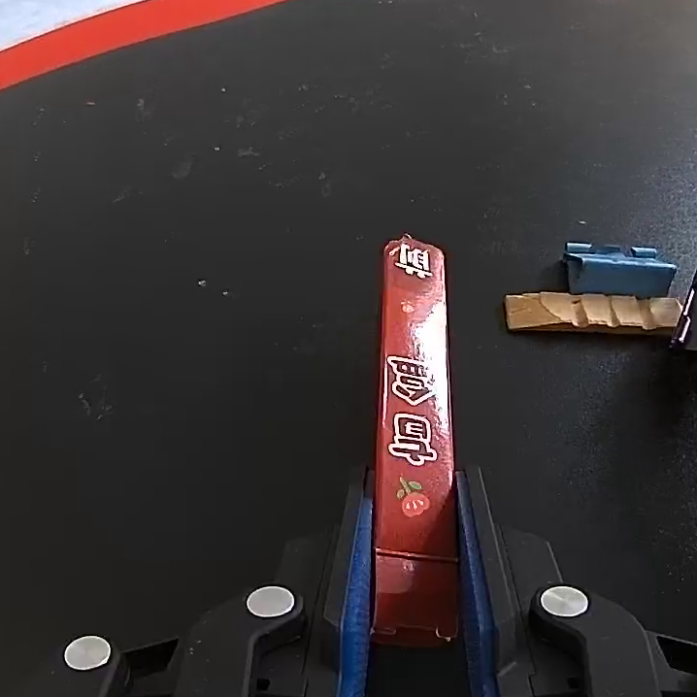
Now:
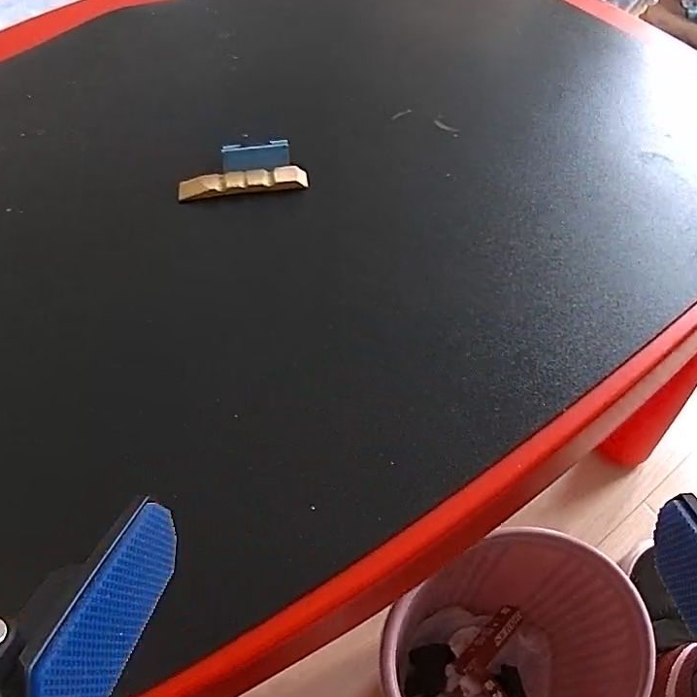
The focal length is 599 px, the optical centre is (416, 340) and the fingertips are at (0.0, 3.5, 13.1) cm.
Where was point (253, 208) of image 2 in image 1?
[621, 357]
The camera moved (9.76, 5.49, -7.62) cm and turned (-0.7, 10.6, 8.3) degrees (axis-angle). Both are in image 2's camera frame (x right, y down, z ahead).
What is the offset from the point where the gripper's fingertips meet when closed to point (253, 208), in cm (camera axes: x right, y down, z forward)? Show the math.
In image 1: (621, 357)
Lens distortion: small
Corrected for the turn = (621, 357) rotated by (0.7, -10.6, -8.3) degrees = (503, 328)
Disparity in x = 503 - 253 = 250 px
Pixels from centre = 503 - 416 = 87 px
Depth = (focal length * move right - pixels from centre * move ahead) / disparity = (599 * 9.76 - 87 * (-7.62)) / 250 = (5846.24 - (-662.94)) / 250 = 6509.18 / 250 = 26.0 cm
Right of the camera: about -7.4 cm
Down from the camera: about -6.0 cm
From the fingertips = (right, down, depth) - fingertips = (-7.4, -6.0, 26.0) - (0.0, 3.5, 13.1) = (-7.4, -9.5, 12.9) cm
Between the fingers? no
